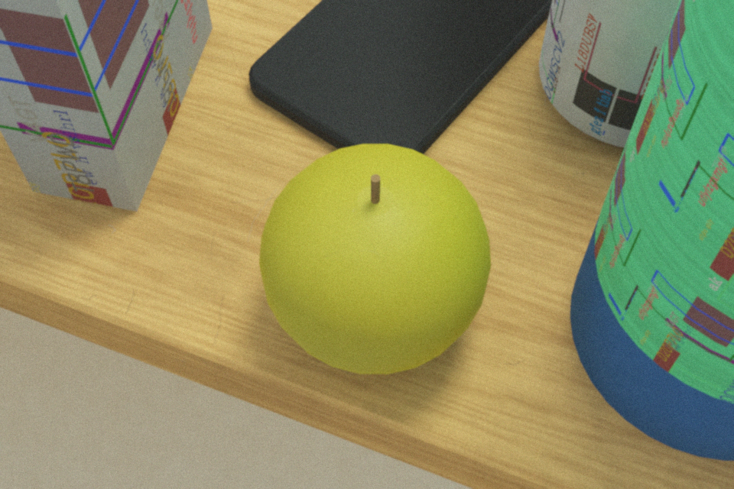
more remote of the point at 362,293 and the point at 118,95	the point at 118,95
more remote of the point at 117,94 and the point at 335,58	the point at 335,58
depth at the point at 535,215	32.7 cm
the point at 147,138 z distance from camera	32.4 cm
